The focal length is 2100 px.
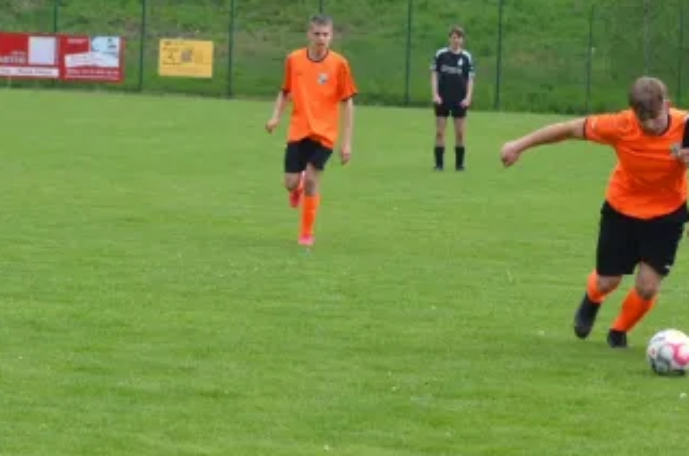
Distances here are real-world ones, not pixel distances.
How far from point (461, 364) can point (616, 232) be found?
58.1 inches

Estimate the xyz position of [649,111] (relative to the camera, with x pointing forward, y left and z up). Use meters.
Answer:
(11.43, -1.67, 0.64)

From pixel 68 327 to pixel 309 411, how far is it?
2850mm

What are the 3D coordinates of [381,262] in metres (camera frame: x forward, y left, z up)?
(15.98, -0.28, -0.26)

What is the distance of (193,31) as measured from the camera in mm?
61402

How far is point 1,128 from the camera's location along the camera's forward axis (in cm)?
3425

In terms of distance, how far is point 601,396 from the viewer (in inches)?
394

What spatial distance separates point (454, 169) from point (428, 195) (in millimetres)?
4927

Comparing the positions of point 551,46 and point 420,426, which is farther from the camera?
point 551,46

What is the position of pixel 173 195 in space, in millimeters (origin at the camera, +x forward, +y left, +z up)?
(22116, 1784, 340)

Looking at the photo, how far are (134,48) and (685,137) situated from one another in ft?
160

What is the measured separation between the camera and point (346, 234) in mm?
18311

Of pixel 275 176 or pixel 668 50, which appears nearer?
pixel 275 176

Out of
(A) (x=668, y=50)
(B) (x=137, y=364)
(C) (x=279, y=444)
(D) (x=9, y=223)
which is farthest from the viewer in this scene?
(A) (x=668, y=50)

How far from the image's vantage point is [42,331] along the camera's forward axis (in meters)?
11.6

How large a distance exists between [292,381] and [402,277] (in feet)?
16.1

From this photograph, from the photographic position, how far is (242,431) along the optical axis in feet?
28.9

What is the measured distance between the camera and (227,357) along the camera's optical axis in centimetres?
1087

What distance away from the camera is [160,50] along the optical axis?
55963 mm

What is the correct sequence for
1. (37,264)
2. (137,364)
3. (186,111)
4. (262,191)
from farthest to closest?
(186,111) > (262,191) > (37,264) > (137,364)

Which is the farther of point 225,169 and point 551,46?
point 551,46

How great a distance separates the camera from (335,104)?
1722cm

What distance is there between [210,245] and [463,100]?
1156 cm
